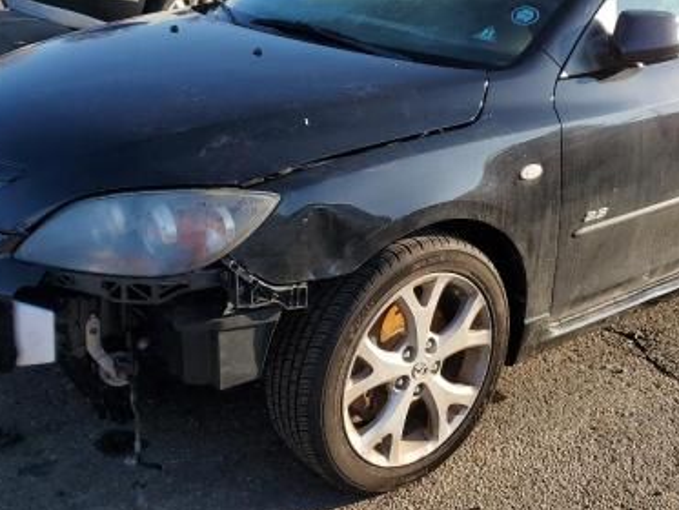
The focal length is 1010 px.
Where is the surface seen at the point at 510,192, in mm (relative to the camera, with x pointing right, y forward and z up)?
(492, 2860, 180)

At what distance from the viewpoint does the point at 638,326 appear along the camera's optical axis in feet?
13.0

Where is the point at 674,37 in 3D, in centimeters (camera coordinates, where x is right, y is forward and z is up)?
(105, 306, 68)

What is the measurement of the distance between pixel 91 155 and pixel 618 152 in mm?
1608

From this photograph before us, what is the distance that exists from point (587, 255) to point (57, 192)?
1620mm

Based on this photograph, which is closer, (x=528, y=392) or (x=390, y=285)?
(x=390, y=285)

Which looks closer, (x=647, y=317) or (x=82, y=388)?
(x=82, y=388)

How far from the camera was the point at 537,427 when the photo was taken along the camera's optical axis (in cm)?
326

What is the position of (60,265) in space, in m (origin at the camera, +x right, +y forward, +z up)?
(-0.66, 2.47, -0.02)

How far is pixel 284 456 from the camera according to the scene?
307cm

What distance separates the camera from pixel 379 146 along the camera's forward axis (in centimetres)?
266

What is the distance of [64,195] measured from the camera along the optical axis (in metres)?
2.50

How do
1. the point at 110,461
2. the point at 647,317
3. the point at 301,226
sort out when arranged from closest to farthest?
1. the point at 301,226
2. the point at 110,461
3. the point at 647,317

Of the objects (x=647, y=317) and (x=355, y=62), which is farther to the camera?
(x=647, y=317)

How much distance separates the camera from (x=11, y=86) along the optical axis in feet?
9.96

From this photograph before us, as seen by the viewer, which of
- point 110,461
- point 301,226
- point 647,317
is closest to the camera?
point 301,226

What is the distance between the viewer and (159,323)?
251cm

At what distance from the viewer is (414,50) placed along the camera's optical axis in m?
3.15

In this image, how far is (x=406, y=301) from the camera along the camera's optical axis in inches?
109

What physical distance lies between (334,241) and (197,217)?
0.34 m

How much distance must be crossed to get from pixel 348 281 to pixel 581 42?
1146 millimetres

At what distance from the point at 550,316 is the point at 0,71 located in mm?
1891

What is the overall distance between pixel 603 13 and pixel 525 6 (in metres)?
0.25
